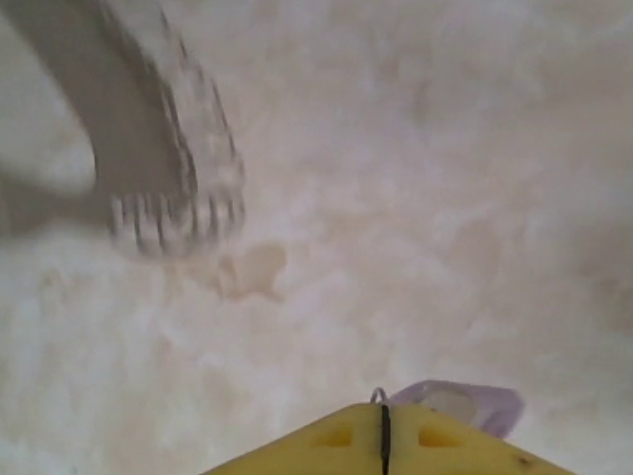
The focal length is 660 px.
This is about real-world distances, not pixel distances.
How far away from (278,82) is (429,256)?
133 mm

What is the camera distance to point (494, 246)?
235 millimetres

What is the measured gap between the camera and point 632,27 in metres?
0.229

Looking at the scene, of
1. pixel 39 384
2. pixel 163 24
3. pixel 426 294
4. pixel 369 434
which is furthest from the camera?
pixel 163 24

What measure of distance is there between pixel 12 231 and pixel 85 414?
148 millimetres

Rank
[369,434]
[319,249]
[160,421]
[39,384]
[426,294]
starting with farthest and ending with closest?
[39,384] → [160,421] → [319,249] → [426,294] → [369,434]

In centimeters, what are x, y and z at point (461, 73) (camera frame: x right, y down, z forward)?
(6.1, -6.9, 26.7)

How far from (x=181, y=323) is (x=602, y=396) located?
18.9 cm

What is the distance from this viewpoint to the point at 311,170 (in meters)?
0.297

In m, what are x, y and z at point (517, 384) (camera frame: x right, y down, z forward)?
(0.067, 0.049, 0.216)

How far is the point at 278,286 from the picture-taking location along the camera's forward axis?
11.31 inches

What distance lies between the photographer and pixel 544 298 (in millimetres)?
219

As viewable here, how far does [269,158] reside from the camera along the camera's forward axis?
314mm

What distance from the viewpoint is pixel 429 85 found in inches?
10.80

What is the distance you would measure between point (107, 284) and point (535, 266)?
22.5cm

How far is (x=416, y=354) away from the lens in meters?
0.240

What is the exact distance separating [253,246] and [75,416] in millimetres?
124

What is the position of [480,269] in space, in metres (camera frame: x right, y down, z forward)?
(0.060, 0.012, 0.235)

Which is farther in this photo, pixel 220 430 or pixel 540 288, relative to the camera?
pixel 220 430

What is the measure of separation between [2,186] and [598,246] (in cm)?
38.2

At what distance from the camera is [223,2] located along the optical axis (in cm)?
37.6

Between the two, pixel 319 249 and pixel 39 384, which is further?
pixel 39 384

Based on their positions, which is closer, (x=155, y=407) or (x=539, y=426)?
(x=539, y=426)
